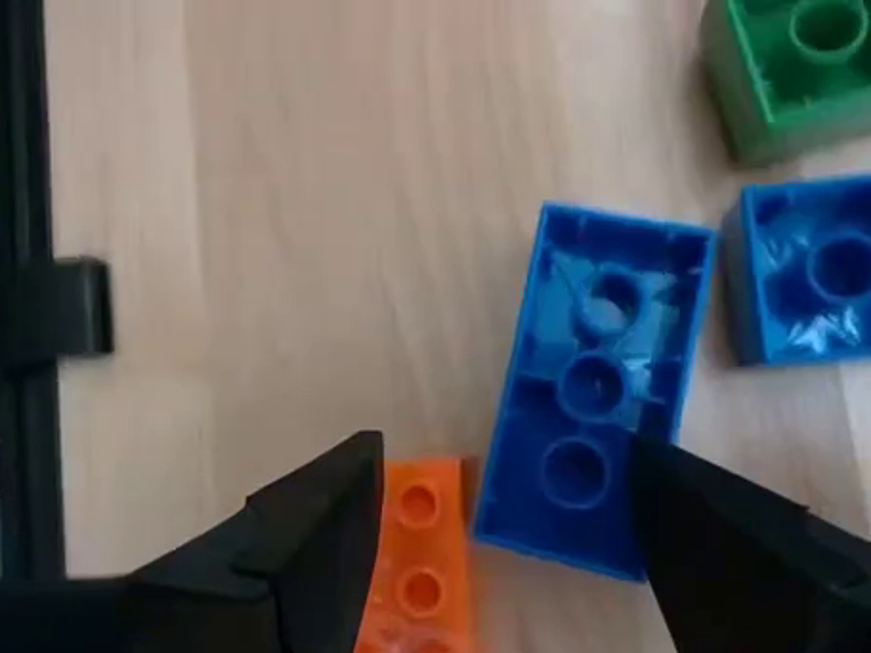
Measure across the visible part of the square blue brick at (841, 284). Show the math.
True size ≈ 3.2 cm
Opposite edges: (830, 179), (850, 360)
Size in the image = √((850 - 830)² + (360 - 179)²) = 182 px
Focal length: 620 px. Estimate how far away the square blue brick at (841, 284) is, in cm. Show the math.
Distance = focal length · true size / size in the image = 620 · 3.2 / 182 = 10.9 cm
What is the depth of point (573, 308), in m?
0.11
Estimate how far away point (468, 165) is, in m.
0.14
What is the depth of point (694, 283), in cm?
11.2
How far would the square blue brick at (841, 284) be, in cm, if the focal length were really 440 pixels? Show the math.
Distance = focal length · true size / size in the image = 440 · 3.2 / 182 = 7.7 cm
